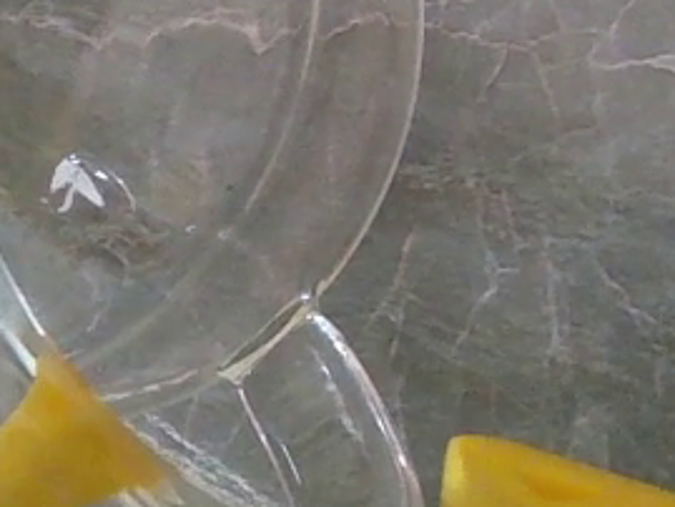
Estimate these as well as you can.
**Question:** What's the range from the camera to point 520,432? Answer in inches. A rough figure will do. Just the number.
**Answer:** 5

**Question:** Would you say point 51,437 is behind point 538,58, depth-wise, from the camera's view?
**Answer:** No.

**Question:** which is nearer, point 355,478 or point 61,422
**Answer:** point 61,422

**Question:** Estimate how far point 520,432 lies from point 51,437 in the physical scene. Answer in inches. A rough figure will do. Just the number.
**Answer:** 3

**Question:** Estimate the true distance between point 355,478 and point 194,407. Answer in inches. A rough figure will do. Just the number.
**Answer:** 1

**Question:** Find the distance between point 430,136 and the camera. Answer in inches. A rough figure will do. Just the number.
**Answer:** 5

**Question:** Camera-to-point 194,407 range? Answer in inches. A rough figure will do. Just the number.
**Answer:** 6

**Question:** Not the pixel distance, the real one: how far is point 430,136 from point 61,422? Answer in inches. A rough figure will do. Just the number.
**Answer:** 3

